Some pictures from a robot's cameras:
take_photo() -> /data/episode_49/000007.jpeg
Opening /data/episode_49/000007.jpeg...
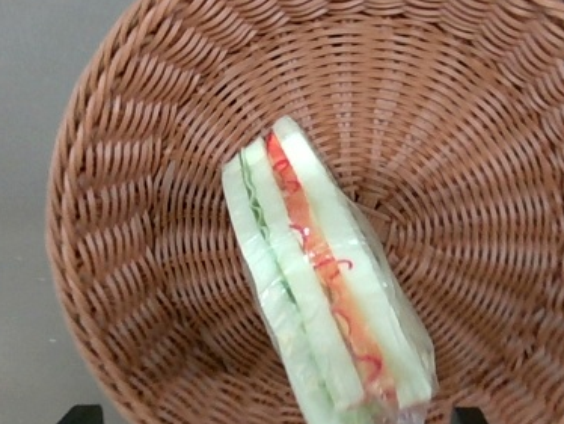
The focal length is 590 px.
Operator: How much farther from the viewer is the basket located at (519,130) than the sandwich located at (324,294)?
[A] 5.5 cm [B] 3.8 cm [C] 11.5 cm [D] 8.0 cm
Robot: A
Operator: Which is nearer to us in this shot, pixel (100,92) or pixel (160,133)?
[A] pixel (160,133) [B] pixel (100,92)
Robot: B
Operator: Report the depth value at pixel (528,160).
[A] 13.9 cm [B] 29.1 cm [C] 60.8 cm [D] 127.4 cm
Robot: B
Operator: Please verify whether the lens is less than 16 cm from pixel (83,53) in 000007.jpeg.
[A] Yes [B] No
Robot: B
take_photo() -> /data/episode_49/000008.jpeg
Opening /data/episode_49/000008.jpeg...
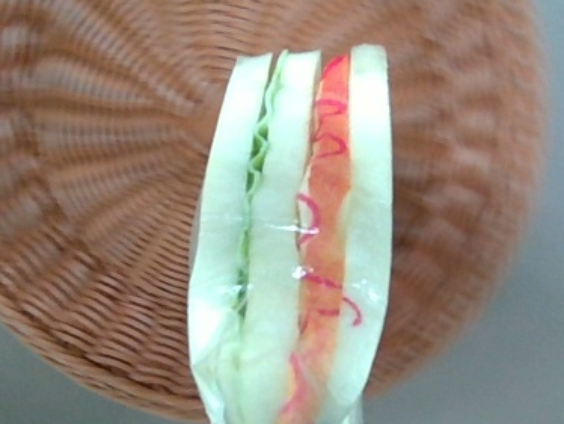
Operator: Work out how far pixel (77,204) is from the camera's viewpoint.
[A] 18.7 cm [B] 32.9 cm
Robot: B
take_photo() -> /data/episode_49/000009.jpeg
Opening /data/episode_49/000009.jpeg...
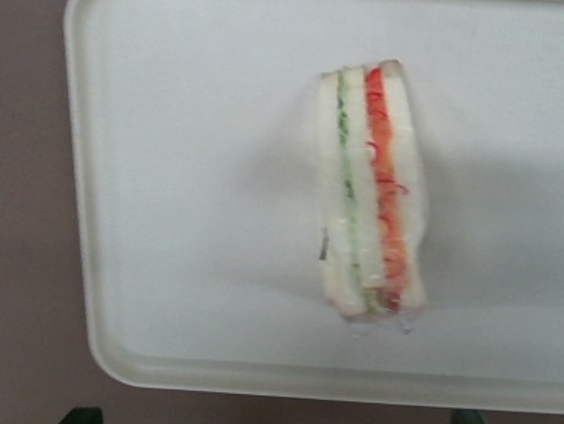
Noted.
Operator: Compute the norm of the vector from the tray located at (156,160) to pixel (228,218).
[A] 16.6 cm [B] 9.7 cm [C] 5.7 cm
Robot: C
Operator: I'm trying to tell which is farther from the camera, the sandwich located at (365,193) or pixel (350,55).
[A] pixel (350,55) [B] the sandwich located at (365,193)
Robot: A
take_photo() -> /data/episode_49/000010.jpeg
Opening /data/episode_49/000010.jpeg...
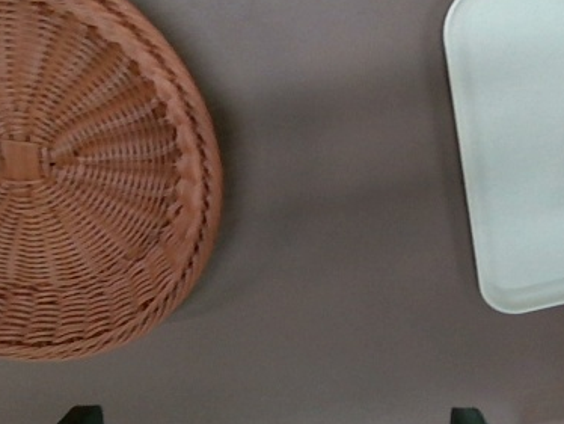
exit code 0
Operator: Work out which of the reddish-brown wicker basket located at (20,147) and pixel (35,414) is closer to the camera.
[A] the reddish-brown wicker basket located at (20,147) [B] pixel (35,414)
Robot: A
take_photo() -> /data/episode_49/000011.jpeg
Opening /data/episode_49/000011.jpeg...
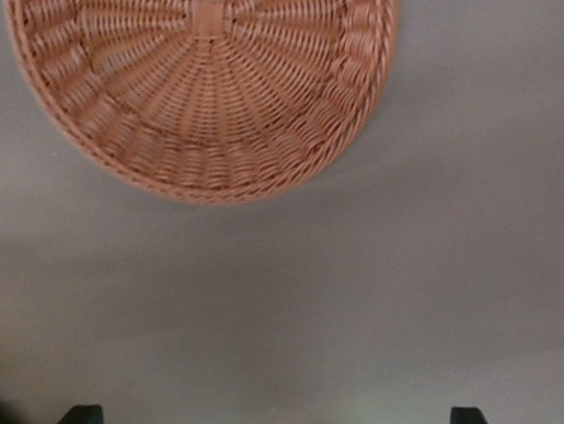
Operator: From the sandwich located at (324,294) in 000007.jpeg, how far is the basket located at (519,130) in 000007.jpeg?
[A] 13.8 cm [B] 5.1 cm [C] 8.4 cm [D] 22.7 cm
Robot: A
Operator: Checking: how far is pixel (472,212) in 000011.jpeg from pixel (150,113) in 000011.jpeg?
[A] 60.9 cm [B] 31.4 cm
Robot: B
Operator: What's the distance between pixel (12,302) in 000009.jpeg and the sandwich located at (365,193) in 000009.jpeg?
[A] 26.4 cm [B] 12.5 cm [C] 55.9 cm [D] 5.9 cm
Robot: A
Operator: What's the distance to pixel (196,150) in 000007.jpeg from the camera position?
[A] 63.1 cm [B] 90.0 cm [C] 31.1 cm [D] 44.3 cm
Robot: C
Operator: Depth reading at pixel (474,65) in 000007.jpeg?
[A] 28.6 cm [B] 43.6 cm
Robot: A
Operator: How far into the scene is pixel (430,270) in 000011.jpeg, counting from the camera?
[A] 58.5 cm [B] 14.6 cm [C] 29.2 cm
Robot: A
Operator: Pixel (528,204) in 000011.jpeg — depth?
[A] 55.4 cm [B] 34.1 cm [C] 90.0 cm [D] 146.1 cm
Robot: A
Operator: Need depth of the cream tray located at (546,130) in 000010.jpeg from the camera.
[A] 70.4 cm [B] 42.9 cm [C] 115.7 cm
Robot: B
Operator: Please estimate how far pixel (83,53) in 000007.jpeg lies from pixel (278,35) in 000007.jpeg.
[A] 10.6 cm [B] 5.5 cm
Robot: A
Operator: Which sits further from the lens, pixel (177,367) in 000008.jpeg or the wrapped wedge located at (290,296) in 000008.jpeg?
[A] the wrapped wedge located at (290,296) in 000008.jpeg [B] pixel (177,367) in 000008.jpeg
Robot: B
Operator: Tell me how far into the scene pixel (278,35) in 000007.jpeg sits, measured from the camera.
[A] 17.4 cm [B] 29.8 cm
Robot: B
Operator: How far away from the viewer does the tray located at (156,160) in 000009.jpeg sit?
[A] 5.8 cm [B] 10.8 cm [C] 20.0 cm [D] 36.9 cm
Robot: D
